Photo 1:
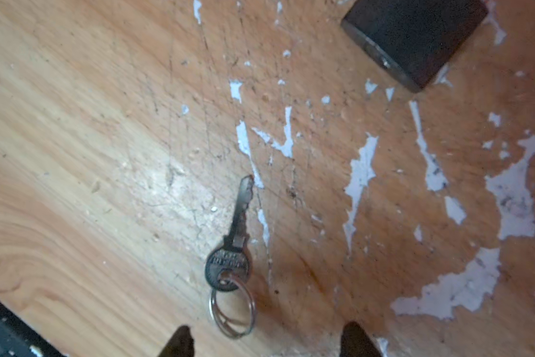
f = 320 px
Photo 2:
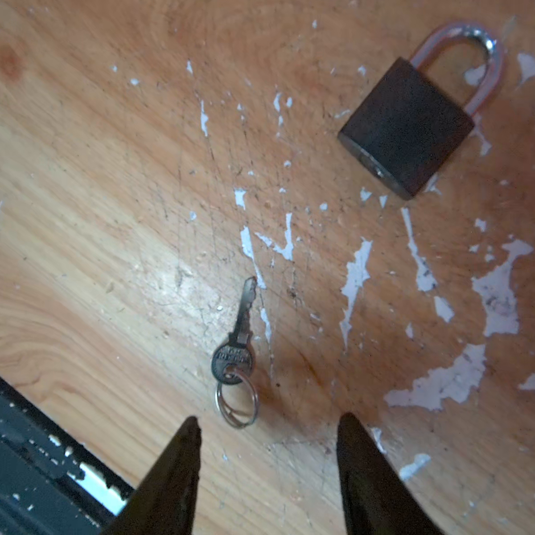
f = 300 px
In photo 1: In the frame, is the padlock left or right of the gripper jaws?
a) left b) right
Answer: b) right
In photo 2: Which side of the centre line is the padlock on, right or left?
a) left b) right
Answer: b) right
